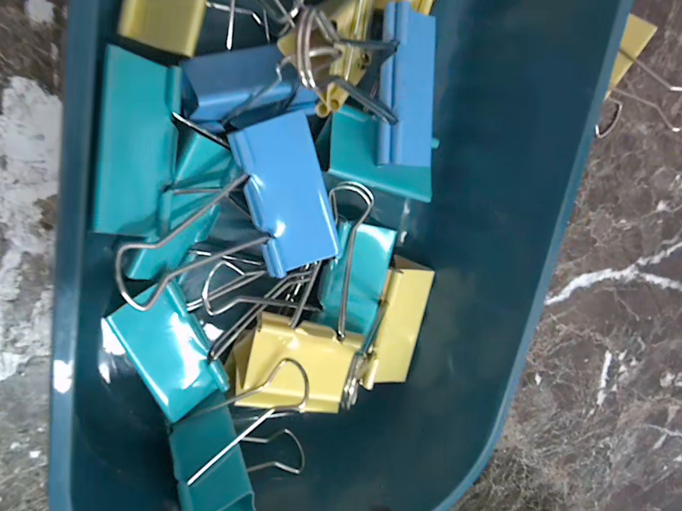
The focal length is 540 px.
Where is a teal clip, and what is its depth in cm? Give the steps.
Location: (139, 91)
Opposite edges: (128, 234), (145, 59)
Size in the image = √((145 − 128)² + (234 − 59)²) = 176 px
True size ≈ 5.0 cm
Depth = focal length × true size ÷ size in the image = 540 × 5.0 ÷ 176 = 15.3 cm
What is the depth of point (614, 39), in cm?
17.0
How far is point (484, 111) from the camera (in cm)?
21.2
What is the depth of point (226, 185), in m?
0.18
